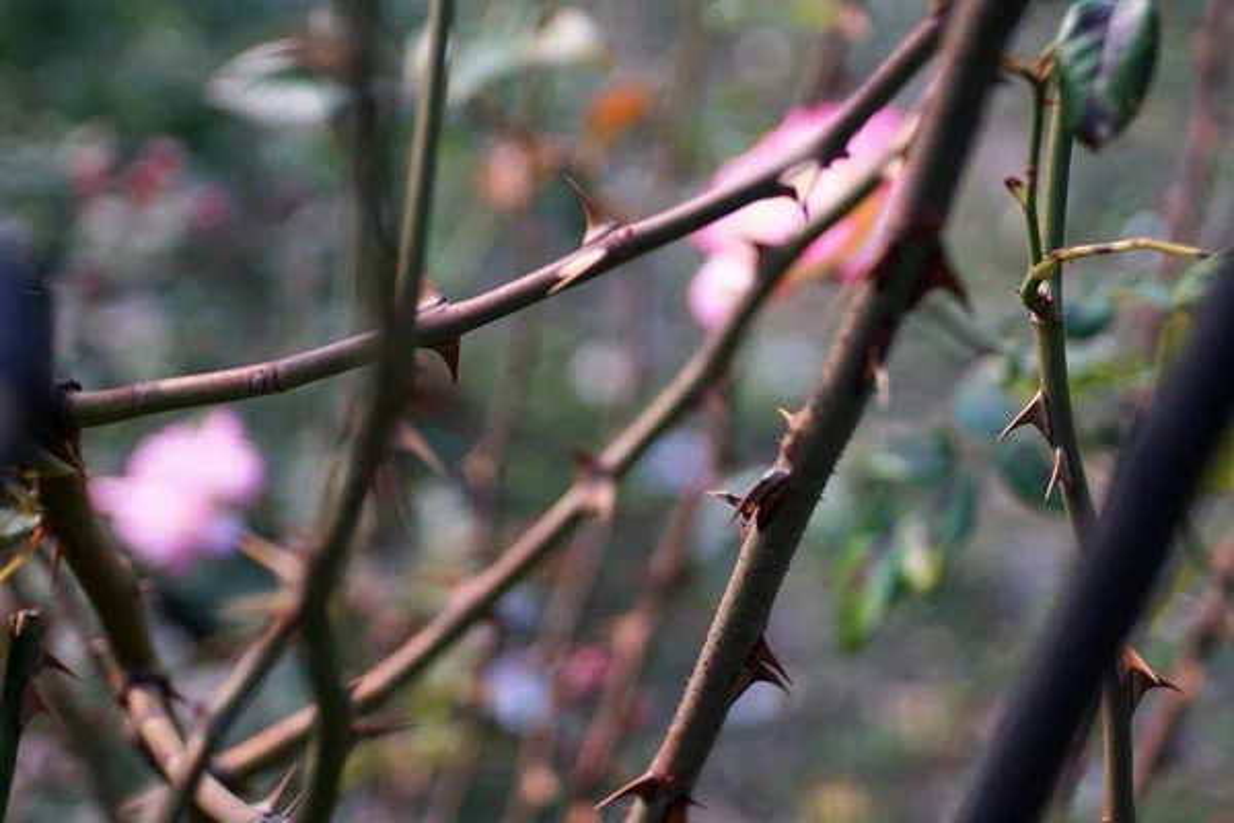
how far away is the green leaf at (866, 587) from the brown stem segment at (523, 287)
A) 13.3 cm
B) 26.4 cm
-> B
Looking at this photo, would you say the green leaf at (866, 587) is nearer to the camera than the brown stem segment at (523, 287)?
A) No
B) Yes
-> A
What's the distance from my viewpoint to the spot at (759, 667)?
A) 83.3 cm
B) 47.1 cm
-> B
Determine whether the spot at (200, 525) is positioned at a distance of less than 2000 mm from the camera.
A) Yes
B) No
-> A
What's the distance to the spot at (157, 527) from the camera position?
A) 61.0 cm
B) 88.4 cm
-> B
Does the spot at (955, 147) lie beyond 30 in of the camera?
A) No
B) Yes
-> A
